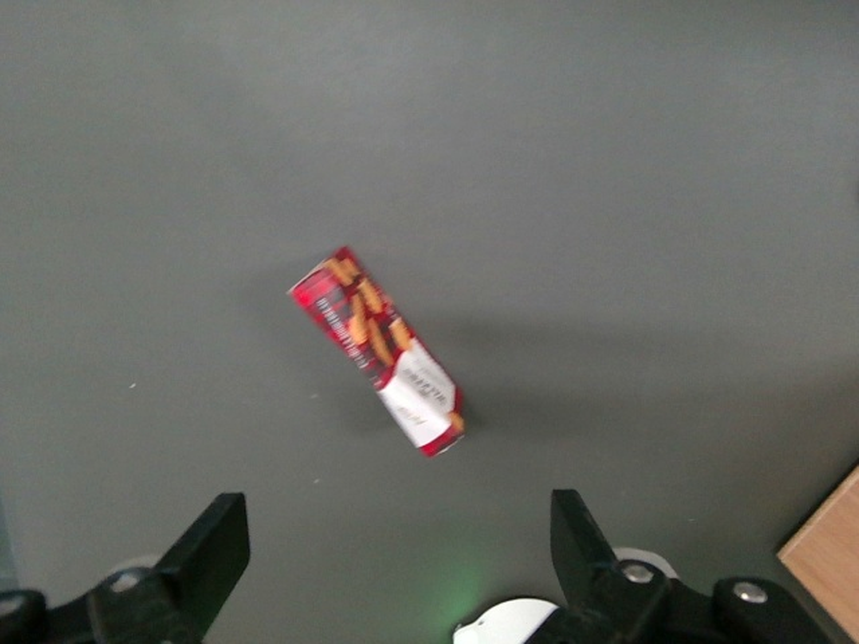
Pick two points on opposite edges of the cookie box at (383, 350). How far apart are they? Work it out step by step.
Actual size ≈ 21.2 cm
Endpoints: (315, 267), (457, 440)
Apparent size = √((457 - 315)² + (440 - 267)²) = 224 px
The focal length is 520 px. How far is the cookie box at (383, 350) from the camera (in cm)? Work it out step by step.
Depth = focal length × actual size / apparent size = 520 × 21.2 / 224 = 49.2 cm
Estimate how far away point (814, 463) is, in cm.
61.6
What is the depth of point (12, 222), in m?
0.550
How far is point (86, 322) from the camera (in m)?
0.582
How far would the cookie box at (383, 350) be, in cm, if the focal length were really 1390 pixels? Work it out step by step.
Depth = focal length × actual size / apparent size = 1390 × 21.2 / 224 = 131.6 cm
